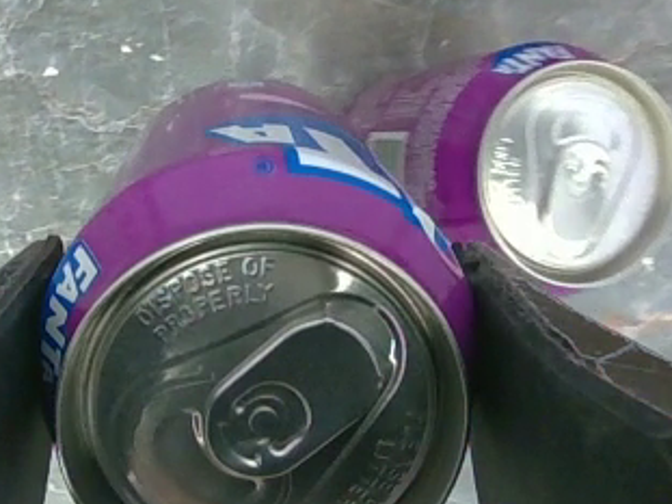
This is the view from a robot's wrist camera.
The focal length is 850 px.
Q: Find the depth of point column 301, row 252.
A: approx. 4.2 inches
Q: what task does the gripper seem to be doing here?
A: Grasping a drink can.
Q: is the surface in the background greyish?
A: Yes, the surface is a mottled grey.
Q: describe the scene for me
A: Two purple Fanta cans are lying on a grey, mottled surface with their tops facing the camera. The nearer one sits between two dark gripper fingers, and the other is behind it to the right. Both still have their pull tabs on.
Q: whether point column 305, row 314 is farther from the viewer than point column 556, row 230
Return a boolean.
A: false
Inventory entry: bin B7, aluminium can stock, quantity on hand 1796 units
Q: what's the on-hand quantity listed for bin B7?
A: Bin B7 is listed with 1796 units on hand.
